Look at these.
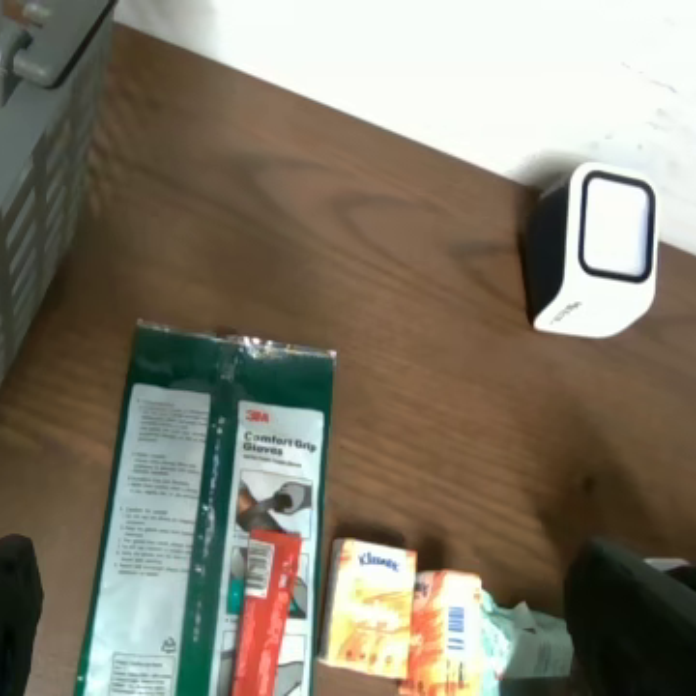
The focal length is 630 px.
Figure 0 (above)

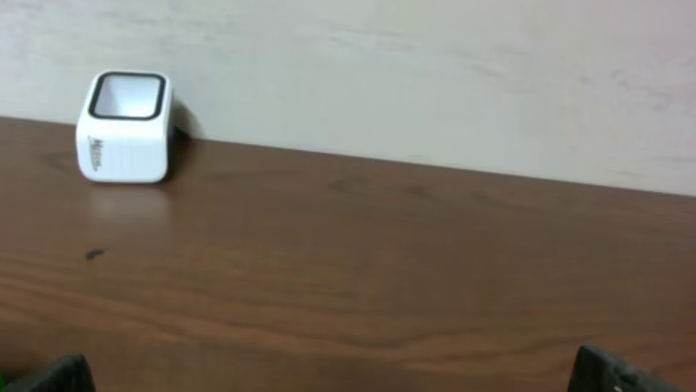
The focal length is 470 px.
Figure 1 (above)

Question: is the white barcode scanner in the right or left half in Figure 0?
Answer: right

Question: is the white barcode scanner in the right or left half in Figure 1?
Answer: left

